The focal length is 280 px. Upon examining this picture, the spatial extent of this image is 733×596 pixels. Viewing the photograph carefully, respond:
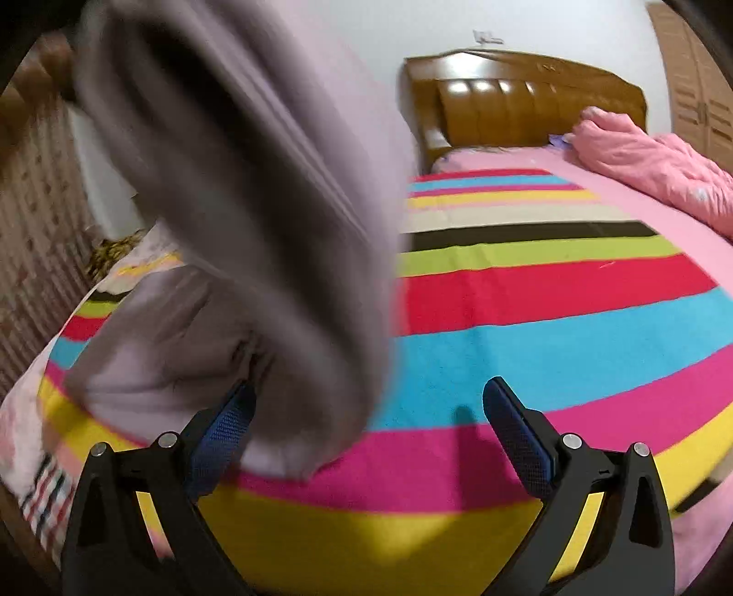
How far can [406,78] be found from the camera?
1148 mm

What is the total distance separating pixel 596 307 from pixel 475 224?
0.16 m

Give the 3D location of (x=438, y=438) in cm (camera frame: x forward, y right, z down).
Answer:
(11.2, 3.1, 5.9)

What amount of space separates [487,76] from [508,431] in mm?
1603

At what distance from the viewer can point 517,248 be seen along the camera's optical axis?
219 mm

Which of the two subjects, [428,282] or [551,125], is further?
[551,125]

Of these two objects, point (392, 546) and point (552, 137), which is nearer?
point (392, 546)

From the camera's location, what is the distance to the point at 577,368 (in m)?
0.12

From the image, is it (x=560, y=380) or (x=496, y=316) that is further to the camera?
(x=496, y=316)

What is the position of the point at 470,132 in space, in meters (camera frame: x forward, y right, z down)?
(1.154, 0.508, -0.834)

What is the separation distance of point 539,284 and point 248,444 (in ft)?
0.68

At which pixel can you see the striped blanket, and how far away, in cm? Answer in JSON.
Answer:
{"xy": [550, 321], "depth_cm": 14.7}

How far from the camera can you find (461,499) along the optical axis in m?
0.09

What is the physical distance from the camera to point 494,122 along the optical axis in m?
1.10

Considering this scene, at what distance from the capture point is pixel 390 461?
10.7cm

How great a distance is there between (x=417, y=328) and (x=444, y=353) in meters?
0.03

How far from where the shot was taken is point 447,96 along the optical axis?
42.55 inches

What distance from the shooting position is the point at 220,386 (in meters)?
0.16
